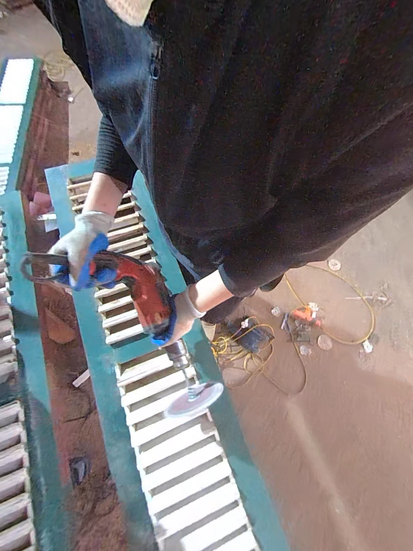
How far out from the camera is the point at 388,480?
1076 mm

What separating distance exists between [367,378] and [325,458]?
19.29 inches

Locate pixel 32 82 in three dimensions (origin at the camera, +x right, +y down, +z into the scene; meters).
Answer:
(-1.362, -1.500, 1.766)

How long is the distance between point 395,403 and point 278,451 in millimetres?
719

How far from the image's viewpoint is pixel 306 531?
0.943m

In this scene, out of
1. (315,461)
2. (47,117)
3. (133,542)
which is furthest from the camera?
(47,117)

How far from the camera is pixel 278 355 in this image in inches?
49.77

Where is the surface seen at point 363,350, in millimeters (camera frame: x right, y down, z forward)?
(930, 446, 1315)

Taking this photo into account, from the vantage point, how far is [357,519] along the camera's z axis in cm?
100.2

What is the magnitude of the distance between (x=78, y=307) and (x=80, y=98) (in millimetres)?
2241

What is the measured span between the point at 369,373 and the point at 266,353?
1.981 ft

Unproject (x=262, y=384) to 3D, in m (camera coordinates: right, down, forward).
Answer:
(0.300, 0.591, 1.196)

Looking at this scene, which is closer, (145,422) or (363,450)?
(145,422)

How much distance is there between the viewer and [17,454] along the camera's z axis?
17.82 inches

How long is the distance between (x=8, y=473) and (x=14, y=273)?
1.459 feet

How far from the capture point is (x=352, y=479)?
1.059 m

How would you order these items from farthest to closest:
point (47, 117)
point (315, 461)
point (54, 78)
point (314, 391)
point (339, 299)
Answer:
1. point (54, 78)
2. point (47, 117)
3. point (339, 299)
4. point (314, 391)
5. point (315, 461)

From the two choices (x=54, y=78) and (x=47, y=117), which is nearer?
(x=47, y=117)

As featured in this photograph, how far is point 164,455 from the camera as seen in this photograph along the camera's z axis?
0.470 m

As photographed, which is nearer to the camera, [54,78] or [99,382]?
[99,382]

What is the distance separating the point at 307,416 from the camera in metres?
1.155

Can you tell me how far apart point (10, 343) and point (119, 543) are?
18.77 inches

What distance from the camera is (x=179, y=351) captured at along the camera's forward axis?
1.480ft
